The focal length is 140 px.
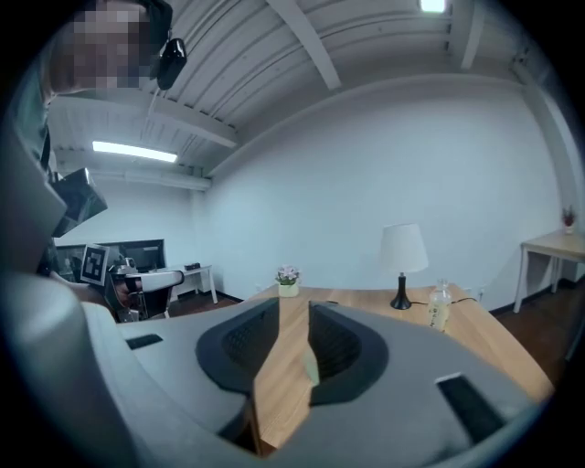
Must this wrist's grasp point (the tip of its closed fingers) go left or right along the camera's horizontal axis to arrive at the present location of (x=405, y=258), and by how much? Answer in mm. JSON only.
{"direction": "right", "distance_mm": 406}

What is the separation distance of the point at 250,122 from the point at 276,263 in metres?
2.128

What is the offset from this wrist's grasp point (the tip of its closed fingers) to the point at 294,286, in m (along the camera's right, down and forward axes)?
(0.017, 0.278, 0.686)

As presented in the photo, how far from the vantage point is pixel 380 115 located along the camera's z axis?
988 mm

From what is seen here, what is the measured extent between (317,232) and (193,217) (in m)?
2.792

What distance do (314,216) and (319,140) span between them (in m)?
0.859

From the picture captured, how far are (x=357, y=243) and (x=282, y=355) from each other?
1.141m

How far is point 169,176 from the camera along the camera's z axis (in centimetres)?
188.9

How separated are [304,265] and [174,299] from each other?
3017mm

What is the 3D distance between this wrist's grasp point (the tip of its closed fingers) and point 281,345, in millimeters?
442

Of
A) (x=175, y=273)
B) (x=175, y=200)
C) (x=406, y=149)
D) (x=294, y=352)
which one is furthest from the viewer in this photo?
(x=175, y=200)

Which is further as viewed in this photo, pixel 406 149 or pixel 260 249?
pixel 260 249

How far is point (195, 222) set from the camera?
262.5 cm

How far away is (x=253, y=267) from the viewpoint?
2013 mm

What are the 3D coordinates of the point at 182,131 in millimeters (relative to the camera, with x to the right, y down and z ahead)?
(-1774, -1610, 1550)

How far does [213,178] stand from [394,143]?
120.64 inches

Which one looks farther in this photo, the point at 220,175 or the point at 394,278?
the point at 220,175

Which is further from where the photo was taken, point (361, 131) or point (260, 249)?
point (260, 249)

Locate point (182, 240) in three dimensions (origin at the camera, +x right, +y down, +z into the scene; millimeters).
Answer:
(-2504, 212, 2624)

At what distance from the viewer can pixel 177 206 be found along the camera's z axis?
256.8cm

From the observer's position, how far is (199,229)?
2.685 m

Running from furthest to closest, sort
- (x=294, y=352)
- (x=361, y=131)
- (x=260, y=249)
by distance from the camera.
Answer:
1. (x=260, y=249)
2. (x=361, y=131)
3. (x=294, y=352)

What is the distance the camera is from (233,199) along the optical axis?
2186 millimetres

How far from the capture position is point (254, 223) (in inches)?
76.63

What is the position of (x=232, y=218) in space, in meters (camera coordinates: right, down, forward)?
(-1.027, -0.214, 2.225)

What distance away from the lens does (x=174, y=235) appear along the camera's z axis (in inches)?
97.52

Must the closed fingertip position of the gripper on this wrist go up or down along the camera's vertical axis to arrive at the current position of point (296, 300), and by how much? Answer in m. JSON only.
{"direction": "down", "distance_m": 0.337}
